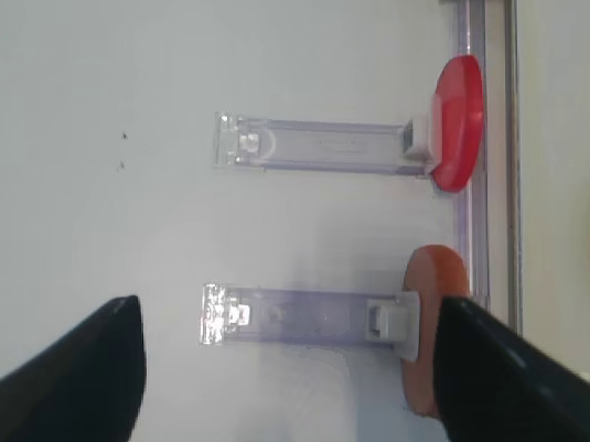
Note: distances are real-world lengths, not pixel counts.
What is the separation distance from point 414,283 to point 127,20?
0.878 feet

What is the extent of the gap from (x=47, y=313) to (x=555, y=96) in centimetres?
37.4

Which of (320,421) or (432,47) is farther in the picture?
(432,47)

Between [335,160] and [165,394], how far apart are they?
0.189 metres

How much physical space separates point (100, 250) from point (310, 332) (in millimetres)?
149

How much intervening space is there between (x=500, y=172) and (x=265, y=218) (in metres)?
0.164

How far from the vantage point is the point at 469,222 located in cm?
37.0

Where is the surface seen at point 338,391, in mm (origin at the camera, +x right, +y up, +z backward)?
(28, -109, -355)

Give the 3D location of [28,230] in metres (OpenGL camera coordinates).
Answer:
(-0.178, -0.006, -0.360)

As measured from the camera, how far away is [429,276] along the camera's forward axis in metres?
0.291

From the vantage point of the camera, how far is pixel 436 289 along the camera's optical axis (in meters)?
0.281

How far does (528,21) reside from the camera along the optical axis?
15.29 inches

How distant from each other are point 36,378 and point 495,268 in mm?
333

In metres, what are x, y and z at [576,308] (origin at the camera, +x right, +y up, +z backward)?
(0.185, -0.057, -0.365)

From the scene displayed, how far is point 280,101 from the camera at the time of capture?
37.6cm

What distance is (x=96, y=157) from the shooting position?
0.367 meters

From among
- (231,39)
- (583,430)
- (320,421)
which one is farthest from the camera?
(231,39)

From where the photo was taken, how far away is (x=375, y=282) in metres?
0.363

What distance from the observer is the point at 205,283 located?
1.180ft

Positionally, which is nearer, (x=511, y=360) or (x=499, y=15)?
(x=511, y=360)

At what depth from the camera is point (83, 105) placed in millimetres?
371

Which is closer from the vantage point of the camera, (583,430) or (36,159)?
(583,430)

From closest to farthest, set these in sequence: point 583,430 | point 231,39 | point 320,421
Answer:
1. point 583,430
2. point 320,421
3. point 231,39
